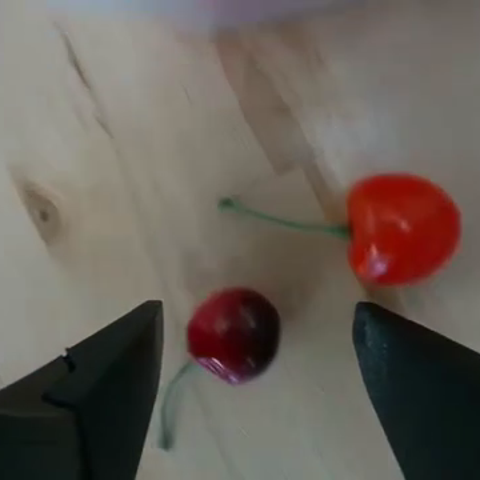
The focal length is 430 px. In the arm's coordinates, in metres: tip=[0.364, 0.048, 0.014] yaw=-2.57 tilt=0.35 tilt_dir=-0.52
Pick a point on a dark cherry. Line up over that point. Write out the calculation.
Dark cherry: at (234, 335)
Where the gripper would land: (261, 318)
Offset right in the image ≈ -0.006 m
Offset up in the image ≈ -0.001 m
Image right, in the arm's axes = (cos(yaw), sin(yaw)) = (cos(-2.57), sin(-2.57)) = (-0.841, -0.541)
Image up, in the arm's axes = (-sin(yaw), cos(yaw)) = (0.541, -0.841)
Move = offset right * image right + offset up * image up = -0.006 * (-0.841, -0.541) + (-0.001) * (0.541, -0.841) = (0.005, 0.004) m
New position = tip + move = (0.364, 0.048) + (0.005, 0.004) = (0.369, 0.052) m
Distance to move = sqrt(0.005^2 + 0.004^2) = 0.006 m
Lined up before moving (within 0.02 m)? 0.006 < 0.02, so yes
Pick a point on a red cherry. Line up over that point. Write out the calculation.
Red cherry: at (403, 227)
Where the gripper would land: (261, 318)
Offset right in the image ≈ 0.032 m
Offset up in the image ≈ 0.024 m
Image right, in the arm's axes = (cos(yaw), sin(yaw)) = (cos(-2.57), sin(-2.57)) = (-0.841, -0.541)
Image up, in the arm's axes = (-sin(yaw), cos(yaw)) = (0.541, -0.841)
Move = offset right * image right + offset up * image up = 0.032 * (-0.841, -0.541) + 0.024 * (0.541, -0.841) = (-0.014, -0.037) m
New position = tip + move = (0.364, 0.048) + (-0.014, -0.037) = (0.350, 0.011) m
Distance to move = sqrt((-0.014)^2 + (-0.037)^2) = 0.040 m
Lined up before moving (within 0.02 m)? 0.040 >= 0.02, so no
